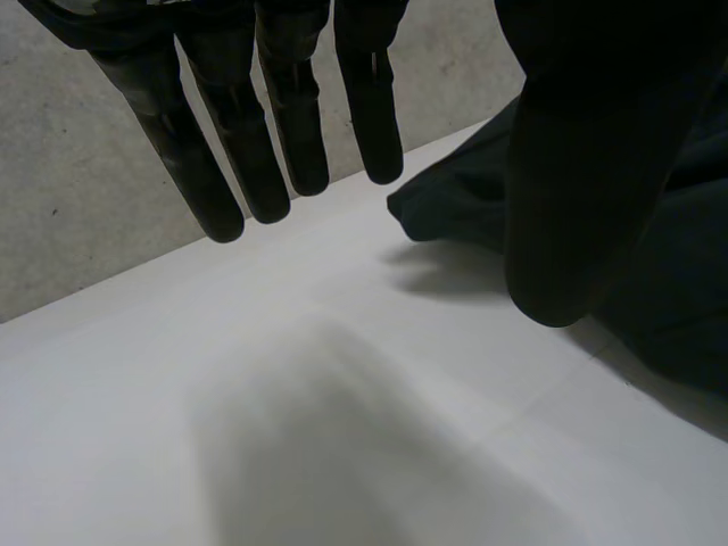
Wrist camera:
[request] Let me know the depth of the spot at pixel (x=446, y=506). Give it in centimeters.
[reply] The camera is separated from the spot at pixel (x=446, y=506) by 15.2 cm.
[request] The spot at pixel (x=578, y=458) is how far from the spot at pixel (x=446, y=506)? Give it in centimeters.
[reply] A straight line from the spot at pixel (x=446, y=506) to the spot at pixel (x=578, y=458) would be 4.9 cm long.
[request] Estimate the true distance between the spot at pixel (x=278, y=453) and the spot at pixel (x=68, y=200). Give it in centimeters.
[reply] Measured in 3D, the distance from the spot at pixel (x=278, y=453) to the spot at pixel (x=68, y=200) is 50.2 cm.
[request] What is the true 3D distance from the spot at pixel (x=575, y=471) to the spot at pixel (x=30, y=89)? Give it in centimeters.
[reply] The straight-line distance between the spot at pixel (x=575, y=471) and the spot at pixel (x=30, y=89) is 63.2 cm.
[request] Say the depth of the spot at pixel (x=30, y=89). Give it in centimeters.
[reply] The z-distance from the camera to the spot at pixel (x=30, y=89) is 49.8 cm.
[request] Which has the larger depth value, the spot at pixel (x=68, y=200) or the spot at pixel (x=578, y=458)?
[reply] In this photo, of the spot at pixel (x=68, y=200) and the spot at pixel (x=578, y=458), the more distant one is the spot at pixel (x=68, y=200).
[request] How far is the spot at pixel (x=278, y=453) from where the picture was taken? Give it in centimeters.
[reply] The distance from the camera to the spot at pixel (x=278, y=453) is 19.9 cm.
